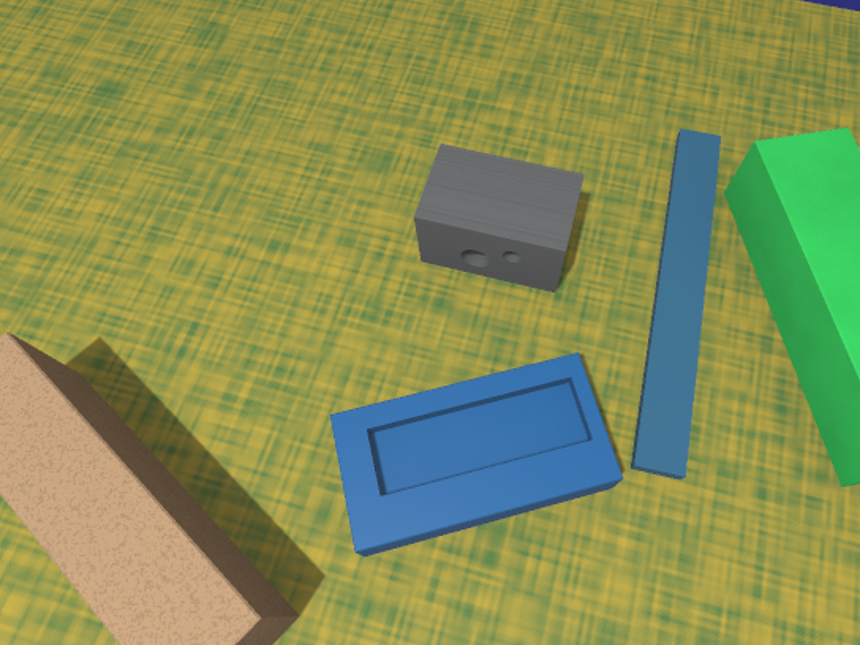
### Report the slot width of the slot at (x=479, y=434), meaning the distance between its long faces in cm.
3.0 cm

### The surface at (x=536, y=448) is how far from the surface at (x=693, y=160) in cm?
19.1 cm

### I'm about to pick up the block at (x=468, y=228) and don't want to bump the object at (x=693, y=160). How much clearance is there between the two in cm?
4.9 cm

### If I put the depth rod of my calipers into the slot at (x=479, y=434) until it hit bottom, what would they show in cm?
0.8 cm

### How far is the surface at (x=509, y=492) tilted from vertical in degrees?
90 degrees

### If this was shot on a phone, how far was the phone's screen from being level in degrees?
25 degrees

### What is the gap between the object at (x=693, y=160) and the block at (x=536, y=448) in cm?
1.1 cm

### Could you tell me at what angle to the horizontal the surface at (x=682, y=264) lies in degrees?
0 degrees

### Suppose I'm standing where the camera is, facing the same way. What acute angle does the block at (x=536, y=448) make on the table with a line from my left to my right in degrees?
13 degrees

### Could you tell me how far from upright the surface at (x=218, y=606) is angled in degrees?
90 degrees

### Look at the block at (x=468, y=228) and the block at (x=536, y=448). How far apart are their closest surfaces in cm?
4.4 cm

